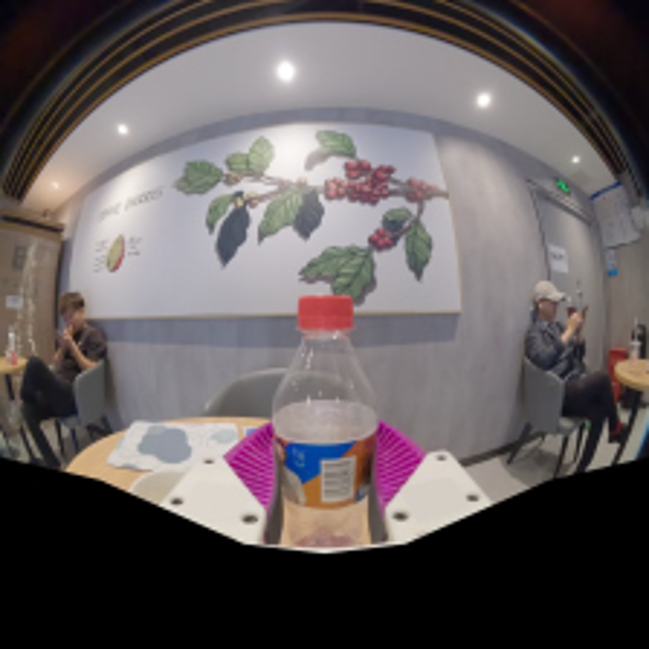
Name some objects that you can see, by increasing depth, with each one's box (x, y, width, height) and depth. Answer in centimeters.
1. gray chair: [203, 368, 84, 52]; 107.5 cm
2. coffee plant wall picture: [84, 125, 377, 191]; 126.4 cm

